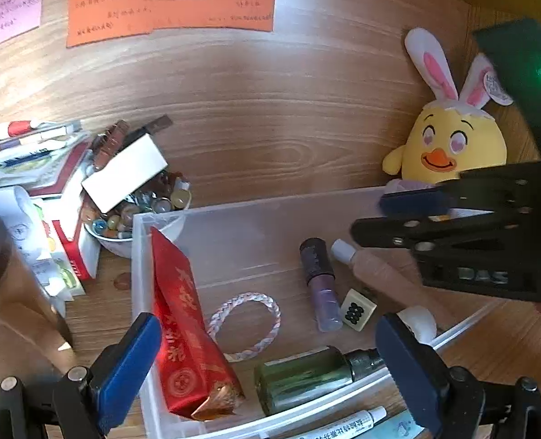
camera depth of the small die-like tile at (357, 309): 20.1 cm
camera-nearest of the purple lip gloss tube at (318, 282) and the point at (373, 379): the point at (373, 379)
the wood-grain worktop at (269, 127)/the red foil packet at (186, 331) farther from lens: the wood-grain worktop
